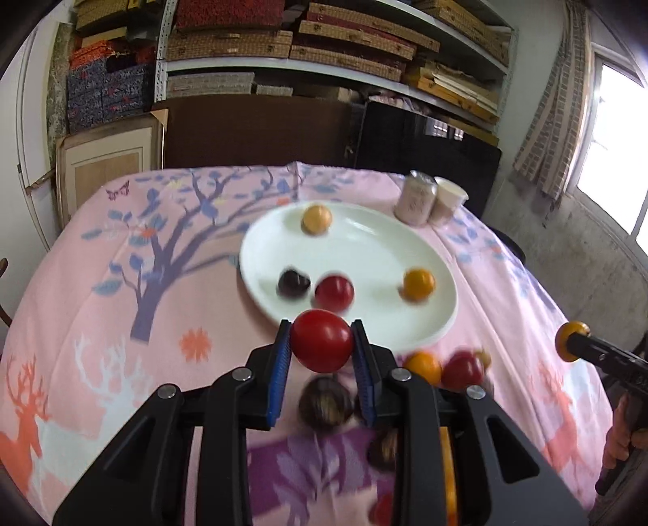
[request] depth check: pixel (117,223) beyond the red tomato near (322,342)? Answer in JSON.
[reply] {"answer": true}
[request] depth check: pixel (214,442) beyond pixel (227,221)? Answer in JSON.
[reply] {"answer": false}
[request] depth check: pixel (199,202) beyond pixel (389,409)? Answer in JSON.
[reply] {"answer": true}
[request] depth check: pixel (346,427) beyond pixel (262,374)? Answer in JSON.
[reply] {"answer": true}
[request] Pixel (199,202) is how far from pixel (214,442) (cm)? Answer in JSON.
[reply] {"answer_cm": 39.7}
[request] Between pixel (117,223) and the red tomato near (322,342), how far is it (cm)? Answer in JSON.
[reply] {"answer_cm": 39.5}
